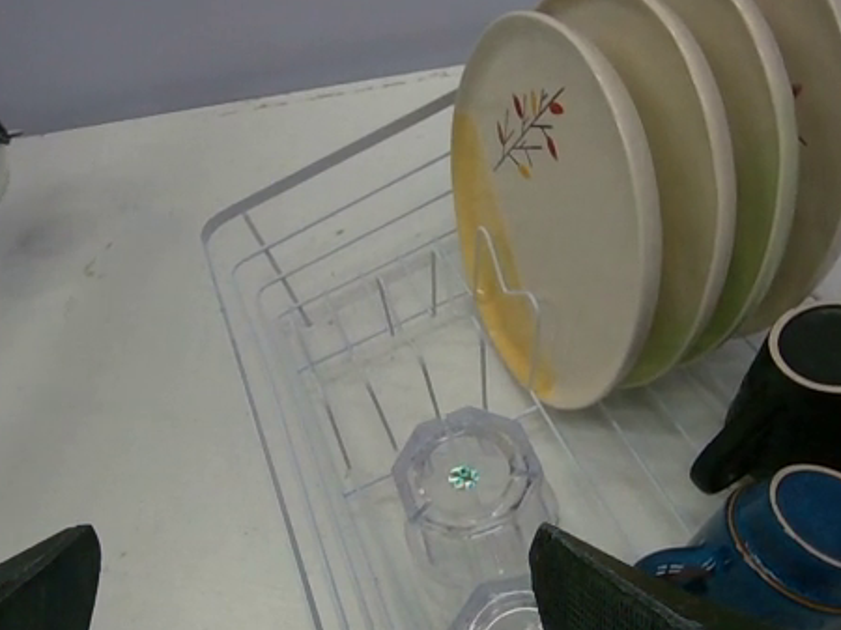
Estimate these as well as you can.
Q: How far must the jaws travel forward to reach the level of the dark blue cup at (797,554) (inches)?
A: Around 2.3 in.
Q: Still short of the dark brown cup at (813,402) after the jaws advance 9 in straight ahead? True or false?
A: False.
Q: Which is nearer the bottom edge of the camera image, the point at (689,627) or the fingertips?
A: The point at (689,627).
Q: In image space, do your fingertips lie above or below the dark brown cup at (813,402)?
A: Below.
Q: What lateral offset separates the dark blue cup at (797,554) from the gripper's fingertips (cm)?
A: 18.7 cm to the right.
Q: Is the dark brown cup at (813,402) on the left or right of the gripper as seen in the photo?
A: Right.
